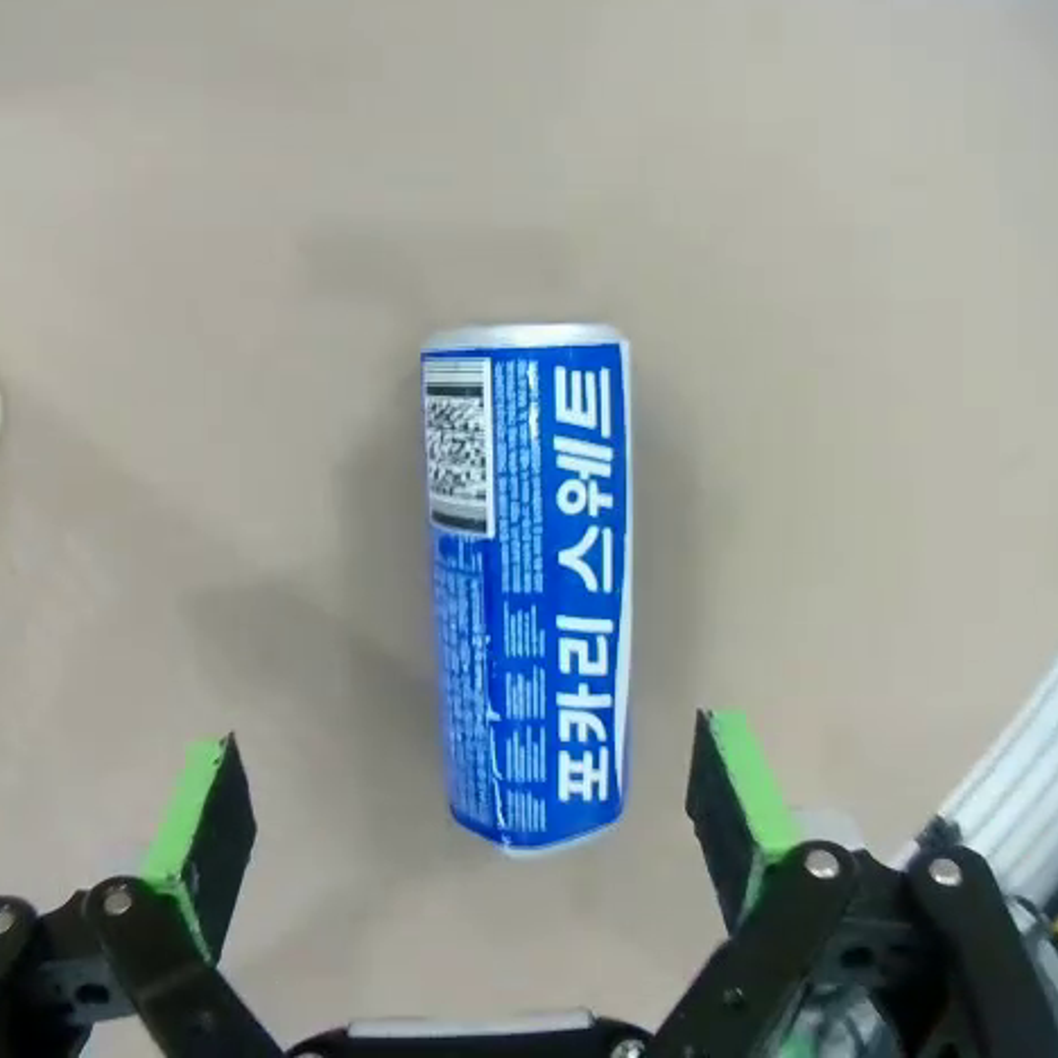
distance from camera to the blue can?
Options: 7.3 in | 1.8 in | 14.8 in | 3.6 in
7.3 in
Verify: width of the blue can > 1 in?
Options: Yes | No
Yes
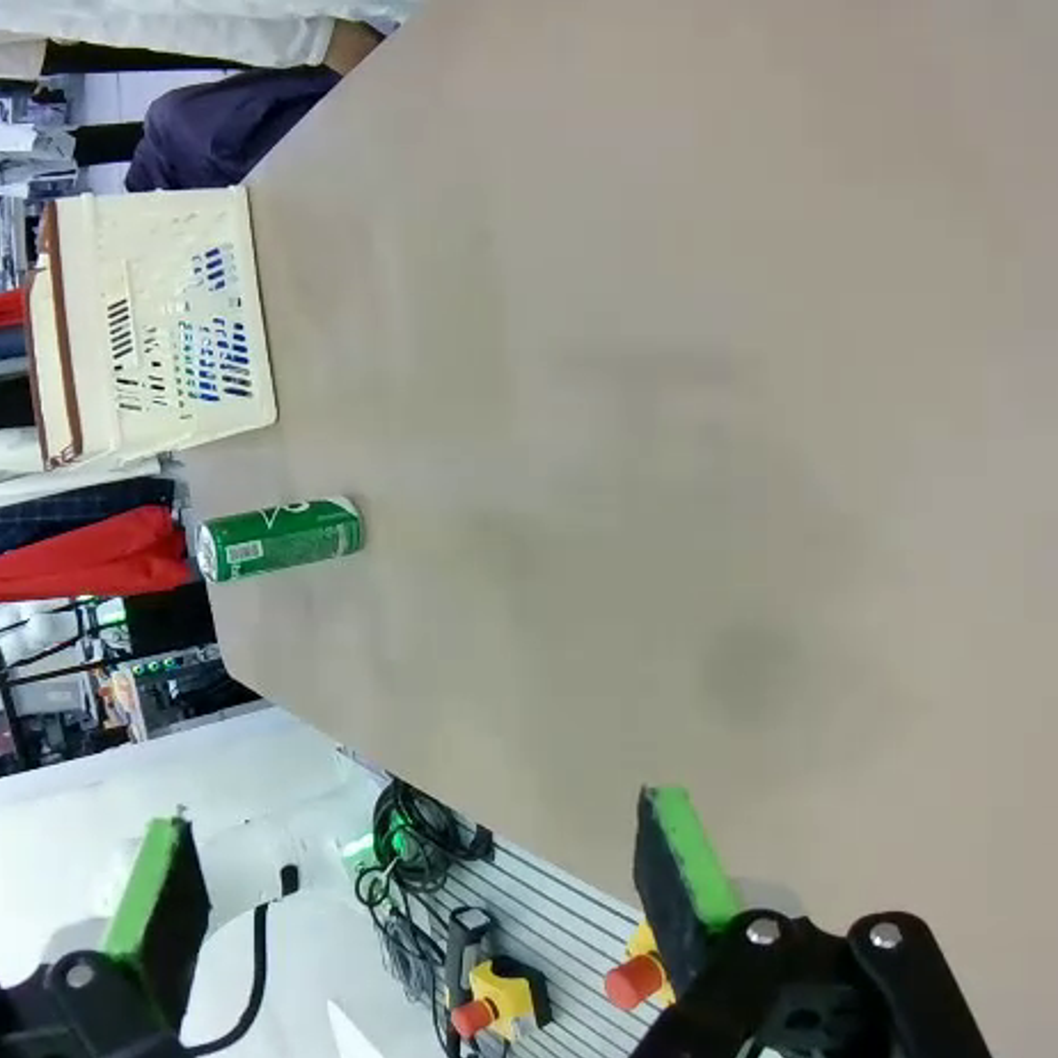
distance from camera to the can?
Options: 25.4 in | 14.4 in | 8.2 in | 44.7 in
25.4 in
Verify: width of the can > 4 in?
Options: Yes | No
No
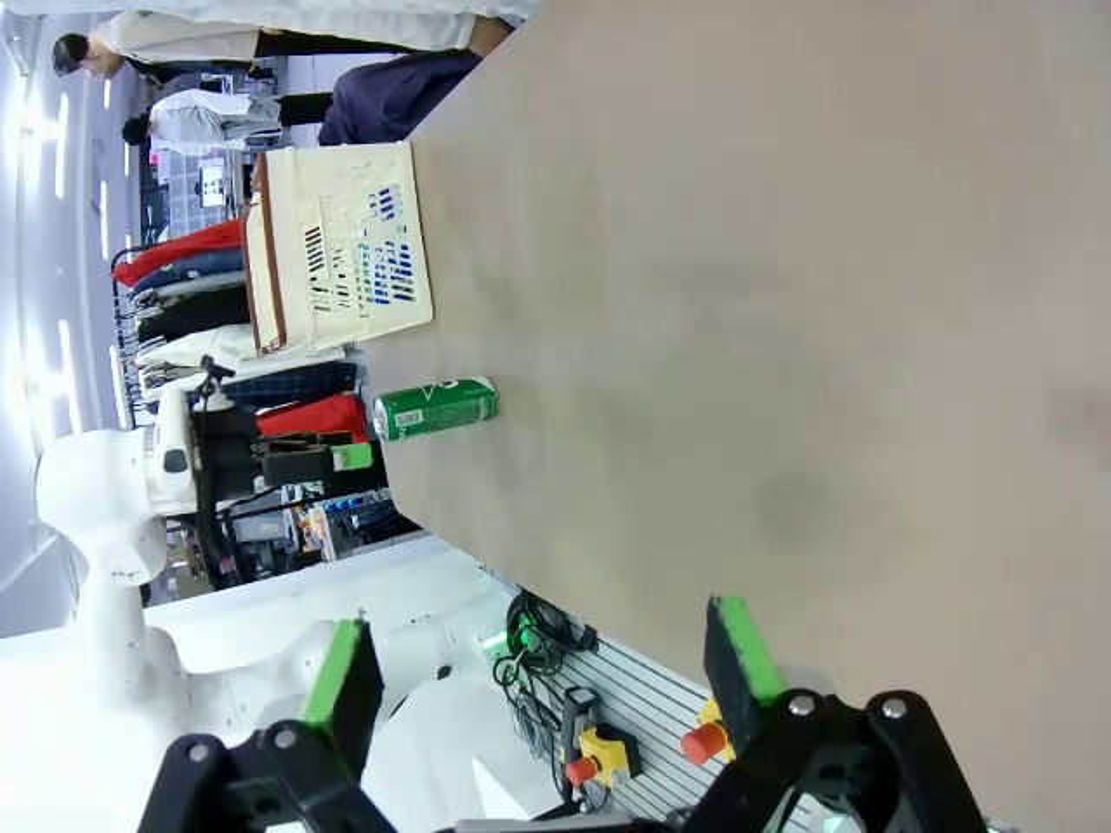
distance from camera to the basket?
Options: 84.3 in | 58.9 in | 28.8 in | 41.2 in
28.8 in
